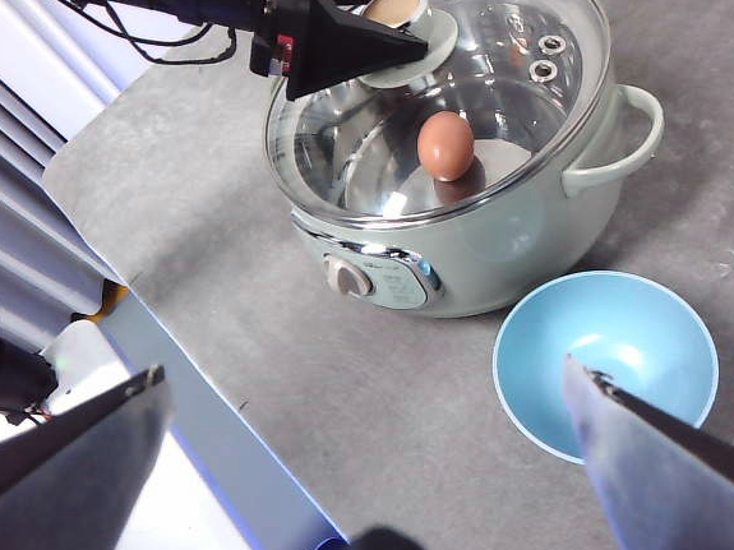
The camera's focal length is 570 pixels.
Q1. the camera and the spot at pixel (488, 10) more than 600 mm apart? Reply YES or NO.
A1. NO.

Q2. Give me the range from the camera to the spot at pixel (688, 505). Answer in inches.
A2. Roughly 3.6 in.

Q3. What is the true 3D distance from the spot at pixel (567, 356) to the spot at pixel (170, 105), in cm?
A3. Roughly 62.1 cm.

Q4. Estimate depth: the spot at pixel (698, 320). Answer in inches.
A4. It's about 12.7 in away.

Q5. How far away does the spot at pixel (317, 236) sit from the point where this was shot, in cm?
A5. Looks like 38.6 cm.

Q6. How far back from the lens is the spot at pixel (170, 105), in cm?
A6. The spot at pixel (170, 105) sits about 77.1 cm away.

